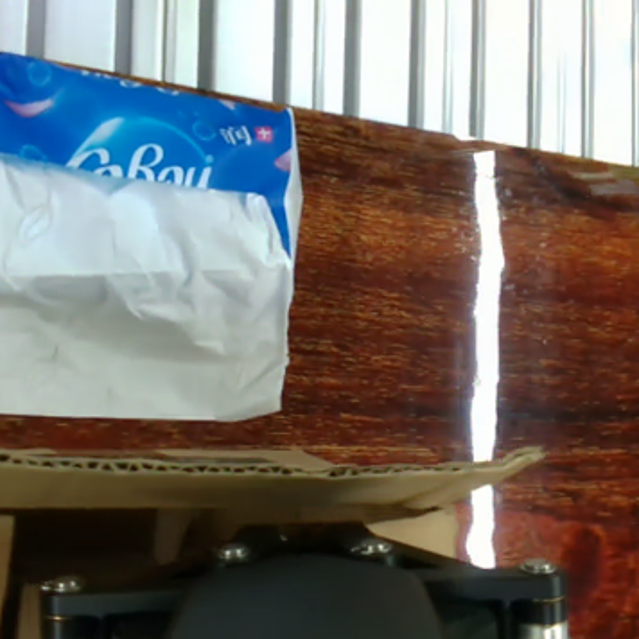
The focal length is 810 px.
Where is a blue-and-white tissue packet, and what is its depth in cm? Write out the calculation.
Pixel: (128, 180)
Opposite edges: (106, 415), (134, 84)
Span in pixels = √((134 − 106)² + (415 − 84)²) = 332 px
Actual span ≈ 14.9 cm
Distance = focal length × actual span ÷ span in pixels = 810 × 14.9 ÷ 332 = 36.4 cm
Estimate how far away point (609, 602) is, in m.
0.492
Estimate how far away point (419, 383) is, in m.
0.446
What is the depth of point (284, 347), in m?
0.382
